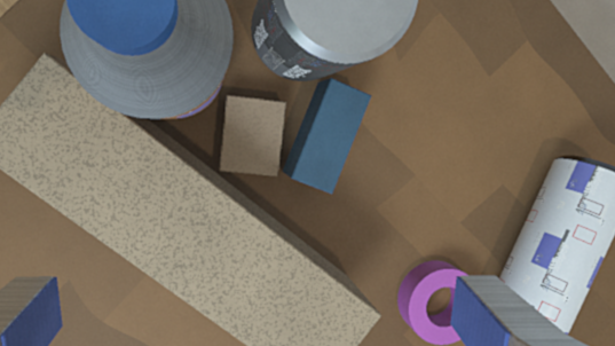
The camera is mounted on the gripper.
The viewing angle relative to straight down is 15°.
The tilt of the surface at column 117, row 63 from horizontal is 59°.
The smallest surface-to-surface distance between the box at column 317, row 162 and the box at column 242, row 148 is 0.6 cm.
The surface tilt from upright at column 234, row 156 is 90°.
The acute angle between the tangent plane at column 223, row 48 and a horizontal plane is 59°.
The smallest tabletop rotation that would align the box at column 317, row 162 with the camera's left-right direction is 68°.
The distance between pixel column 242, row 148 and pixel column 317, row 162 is 5.2 cm.
